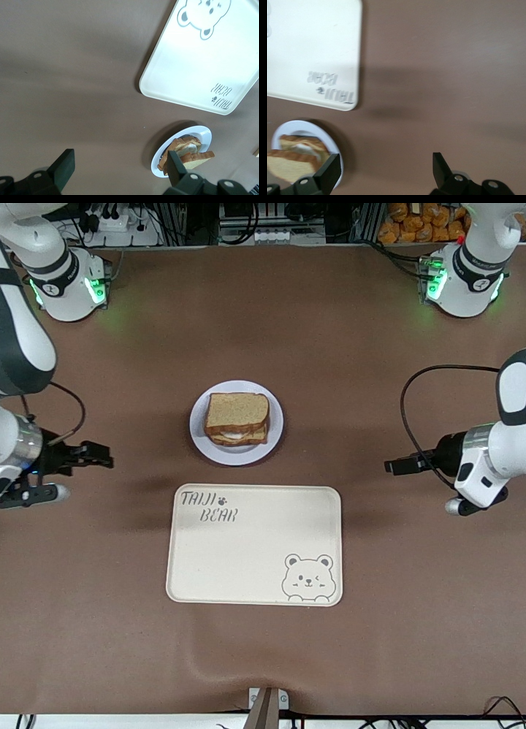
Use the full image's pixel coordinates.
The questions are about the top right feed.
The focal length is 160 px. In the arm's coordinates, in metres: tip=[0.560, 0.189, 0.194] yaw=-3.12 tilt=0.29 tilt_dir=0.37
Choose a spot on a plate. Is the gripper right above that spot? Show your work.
Plate: pixel (291, 125)
Going straight down, the gripper lands at: (415, 106)
Offset right in the image ≈ -0.322 m
Offset up in the image ≈ -0.061 m
Image right, in the arm's axes = (cos(yaw), sin(yaw)) = (cos(-3.12), sin(-3.12)) = (-1.000, -0.022)
Image up, in the arm's axes = (-sin(yaw), cos(yaw)) = (0.022, -1.000)
Move = offset right · image right + offset up · image up = -0.322 · (-1.000, -0.022) + (-0.061) · (0.022, -1.000) = (0.321, 0.068) m
Target = tip + move = (0.560, 0.189) + (0.321, 0.068) = (0.881, 0.257) m
Length of the move = √(0.321² + 0.068²) = 0.328 m
Lined up (within 0.02 m)? 0.328 ≥ 0.02, so no
